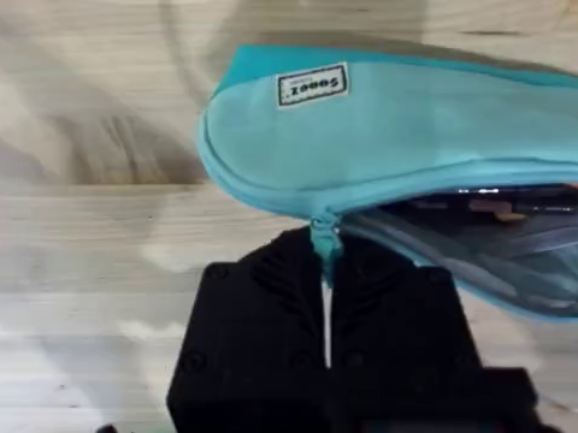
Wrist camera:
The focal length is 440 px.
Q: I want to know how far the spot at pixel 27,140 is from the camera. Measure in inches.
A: 11.2 in
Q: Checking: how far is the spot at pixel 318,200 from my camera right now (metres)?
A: 0.191 m
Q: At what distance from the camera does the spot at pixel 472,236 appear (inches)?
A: 9.2 in
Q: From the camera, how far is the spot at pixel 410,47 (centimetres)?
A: 23.3 cm
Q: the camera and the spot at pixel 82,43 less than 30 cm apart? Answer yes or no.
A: yes
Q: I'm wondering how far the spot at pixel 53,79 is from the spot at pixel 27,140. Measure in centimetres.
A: 4.6 cm
